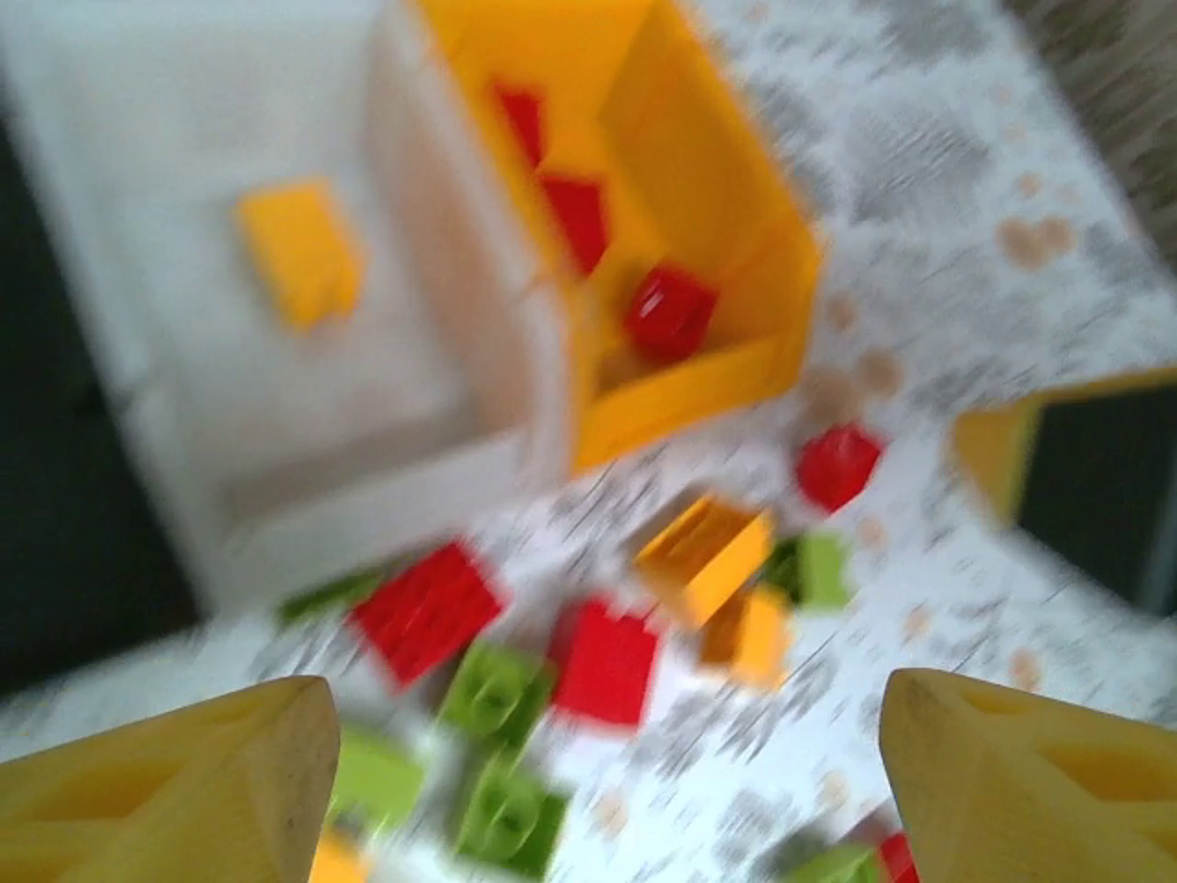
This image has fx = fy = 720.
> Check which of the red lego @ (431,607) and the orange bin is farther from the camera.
Between the red lego @ (431,607) and the orange bin, the more distant from the lens is the orange bin.
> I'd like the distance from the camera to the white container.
Seen from the camera, the white container lies at a depth of 25.8 centimeters.
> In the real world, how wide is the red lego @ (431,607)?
Measured across, the red lego @ (431,607) comes to 4.2 centimeters.
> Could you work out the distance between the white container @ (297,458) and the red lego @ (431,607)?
The 3D distance between the white container @ (297,458) and the red lego @ (431,607) comes to 7.4 centimeters.
